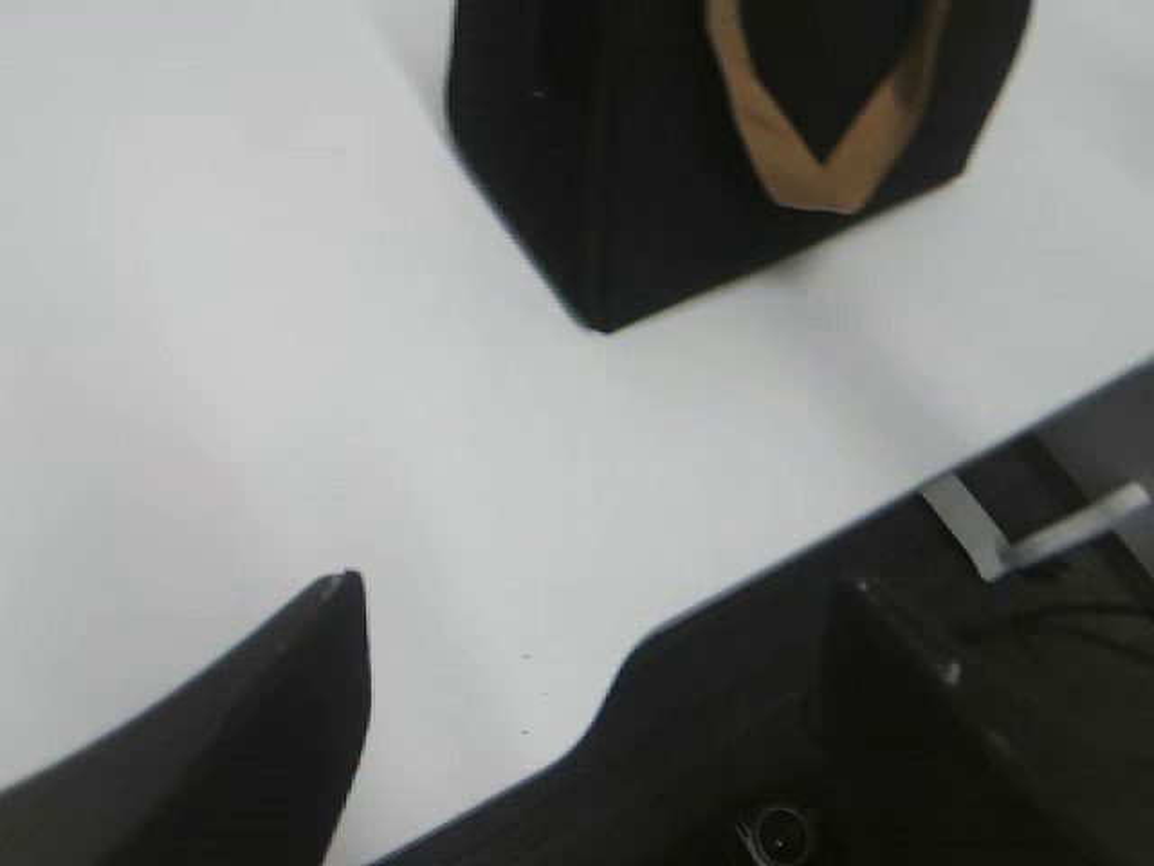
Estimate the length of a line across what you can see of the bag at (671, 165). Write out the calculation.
True size ≈ 26.6 cm
Edge pixels: (471, 165), (963, 165)
Size in pixels = 963 − 471 = 492 px
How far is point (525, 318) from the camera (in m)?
0.419
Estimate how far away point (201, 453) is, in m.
0.362
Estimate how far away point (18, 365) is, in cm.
37.3
